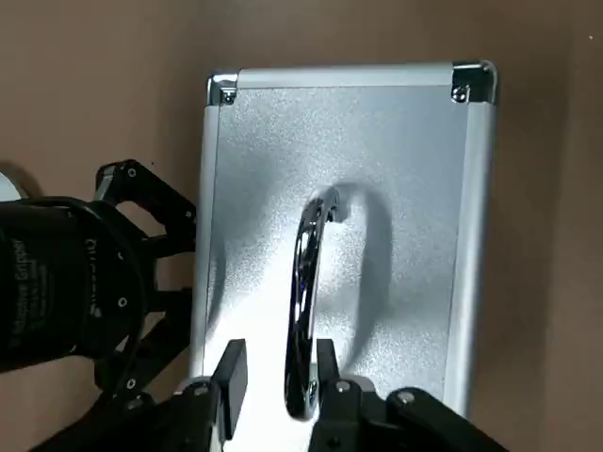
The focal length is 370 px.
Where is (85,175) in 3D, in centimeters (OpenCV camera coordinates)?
(-25.4, -6.1, 42.3)

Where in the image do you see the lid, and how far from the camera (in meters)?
(372,202), 0.183 meters

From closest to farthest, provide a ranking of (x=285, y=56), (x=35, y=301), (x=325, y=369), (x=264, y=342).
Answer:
(x=325, y=369) → (x=35, y=301) → (x=264, y=342) → (x=285, y=56)

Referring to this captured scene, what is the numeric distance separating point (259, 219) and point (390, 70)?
10.1 centimetres

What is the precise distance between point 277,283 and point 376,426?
10.5cm

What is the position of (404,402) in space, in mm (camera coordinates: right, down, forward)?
(28, 48, 100)

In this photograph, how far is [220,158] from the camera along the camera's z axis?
202 mm

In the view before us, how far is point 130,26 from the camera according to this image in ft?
1.33

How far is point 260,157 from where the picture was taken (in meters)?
0.20

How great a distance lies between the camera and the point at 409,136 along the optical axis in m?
0.18

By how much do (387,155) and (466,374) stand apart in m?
0.11

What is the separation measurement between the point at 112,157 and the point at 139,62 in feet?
0.36

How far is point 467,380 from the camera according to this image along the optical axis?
176mm

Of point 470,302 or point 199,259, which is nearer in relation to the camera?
point 470,302

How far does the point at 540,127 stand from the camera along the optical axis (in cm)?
30.3

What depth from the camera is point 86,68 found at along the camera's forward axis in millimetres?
422

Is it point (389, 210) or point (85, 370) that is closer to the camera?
point (389, 210)

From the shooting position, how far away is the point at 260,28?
0.37 meters
